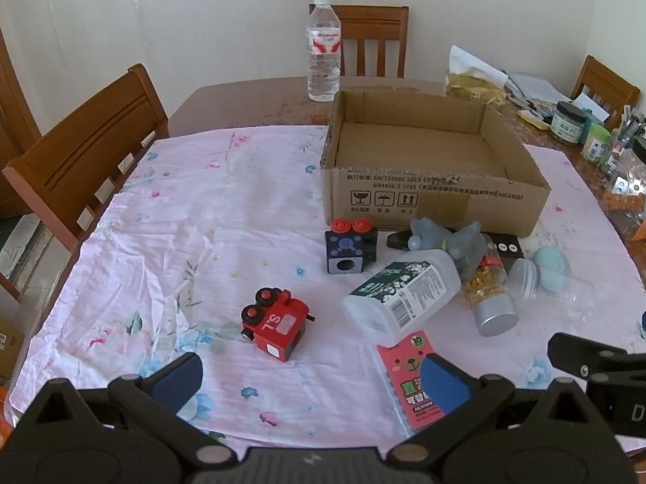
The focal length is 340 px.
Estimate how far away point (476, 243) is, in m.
0.256
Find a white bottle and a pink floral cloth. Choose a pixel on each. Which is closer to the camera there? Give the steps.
White bottle: at (403, 292), depth: about 23.2 cm
Pink floral cloth: at (190, 245), depth: about 35.0 cm
Compare the depths: 23.2 < 35.0
Closer to the camera: white bottle
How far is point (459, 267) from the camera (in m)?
0.255
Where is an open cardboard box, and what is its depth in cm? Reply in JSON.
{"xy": [433, 200], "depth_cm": 31.4}
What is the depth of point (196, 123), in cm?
56.5
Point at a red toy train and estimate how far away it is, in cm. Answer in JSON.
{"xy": [277, 324], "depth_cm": 25.8}
